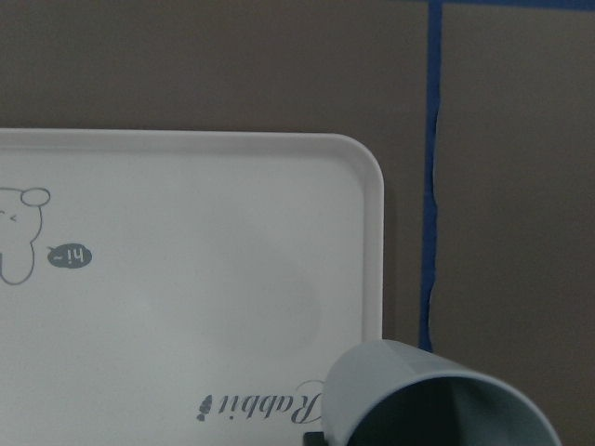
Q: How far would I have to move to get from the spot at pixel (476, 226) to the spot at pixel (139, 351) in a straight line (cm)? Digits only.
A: 24.0
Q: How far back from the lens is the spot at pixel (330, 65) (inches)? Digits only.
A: 11.7
